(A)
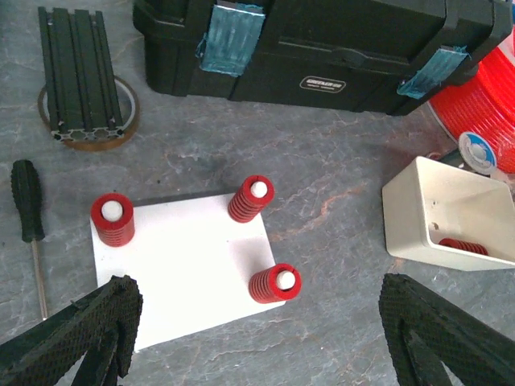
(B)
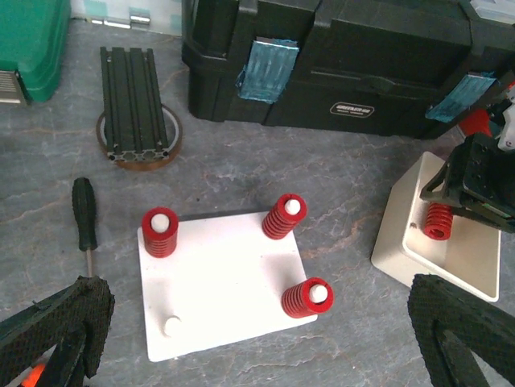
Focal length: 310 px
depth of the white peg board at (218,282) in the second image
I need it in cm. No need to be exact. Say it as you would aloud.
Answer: thirty centimetres
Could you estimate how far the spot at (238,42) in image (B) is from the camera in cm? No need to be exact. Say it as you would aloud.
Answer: twenty-eight centimetres
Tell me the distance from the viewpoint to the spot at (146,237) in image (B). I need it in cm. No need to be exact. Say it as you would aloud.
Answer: twenty-five centimetres
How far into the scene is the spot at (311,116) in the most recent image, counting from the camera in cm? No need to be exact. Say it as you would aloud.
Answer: forty-one centimetres
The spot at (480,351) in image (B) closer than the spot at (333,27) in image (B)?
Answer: yep
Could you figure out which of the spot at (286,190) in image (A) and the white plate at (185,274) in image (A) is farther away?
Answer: the spot at (286,190) in image (A)
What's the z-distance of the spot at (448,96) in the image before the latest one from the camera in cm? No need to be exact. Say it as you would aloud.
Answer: fifty-one centimetres
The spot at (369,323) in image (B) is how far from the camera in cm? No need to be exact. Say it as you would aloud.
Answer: thirty-five centimetres
